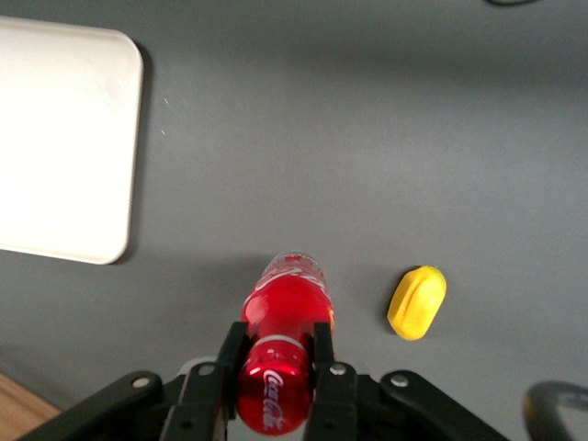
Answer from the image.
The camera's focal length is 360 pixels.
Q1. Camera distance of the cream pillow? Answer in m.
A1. I can't see the cream pillow here.

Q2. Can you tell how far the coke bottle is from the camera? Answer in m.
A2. approx. 0.120 m

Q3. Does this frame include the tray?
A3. yep

